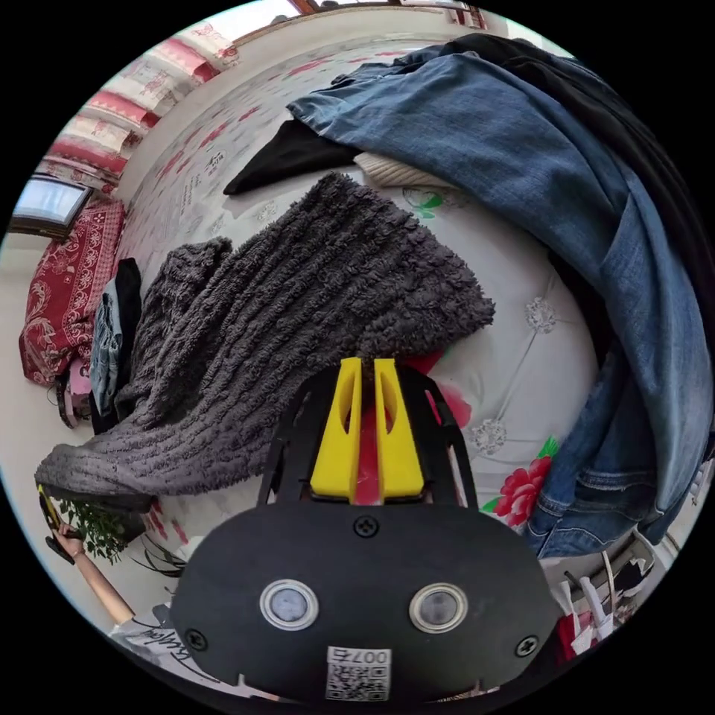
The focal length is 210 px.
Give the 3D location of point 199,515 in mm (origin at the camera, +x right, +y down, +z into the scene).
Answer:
(-349, 326, 304)

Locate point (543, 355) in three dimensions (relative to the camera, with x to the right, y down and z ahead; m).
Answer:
(0.180, -0.010, 0.157)

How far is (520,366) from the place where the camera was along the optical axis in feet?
0.538

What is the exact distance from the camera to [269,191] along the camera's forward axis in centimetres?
25.3

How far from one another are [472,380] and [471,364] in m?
0.015

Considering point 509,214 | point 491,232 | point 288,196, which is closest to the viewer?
point 509,214

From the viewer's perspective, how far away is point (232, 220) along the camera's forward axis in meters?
0.275

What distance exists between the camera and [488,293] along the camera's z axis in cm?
17.3

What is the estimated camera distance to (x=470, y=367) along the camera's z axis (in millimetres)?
178

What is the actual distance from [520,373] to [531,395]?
25mm

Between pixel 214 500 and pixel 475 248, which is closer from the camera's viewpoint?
pixel 475 248

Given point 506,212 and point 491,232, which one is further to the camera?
point 491,232

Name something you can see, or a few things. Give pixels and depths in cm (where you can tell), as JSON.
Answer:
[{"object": "flowered bed cover", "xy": [523, 350], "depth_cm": 16.3}, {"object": "gray wool pants", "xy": [299, 313]}]

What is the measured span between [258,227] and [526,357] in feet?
1.263

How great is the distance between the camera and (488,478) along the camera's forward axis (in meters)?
0.171

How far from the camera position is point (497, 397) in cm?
17.1

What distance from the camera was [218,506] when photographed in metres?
0.281

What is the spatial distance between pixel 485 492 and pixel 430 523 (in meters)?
0.193
